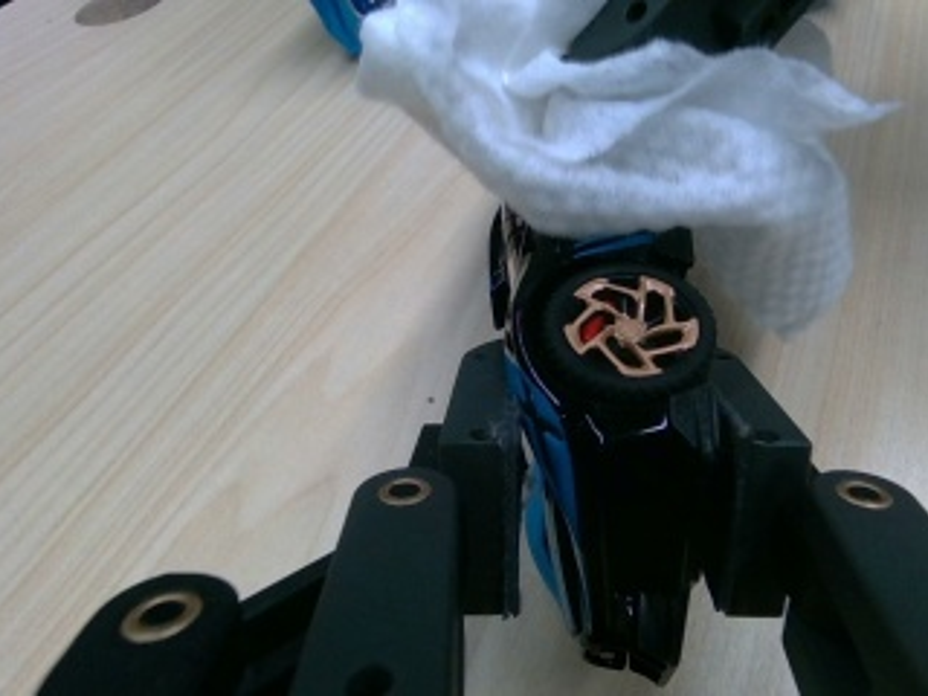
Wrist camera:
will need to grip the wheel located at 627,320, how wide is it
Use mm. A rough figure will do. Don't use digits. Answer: Twenty millimetres
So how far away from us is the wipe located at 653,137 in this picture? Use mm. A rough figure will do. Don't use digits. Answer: Seventy-eight millimetres
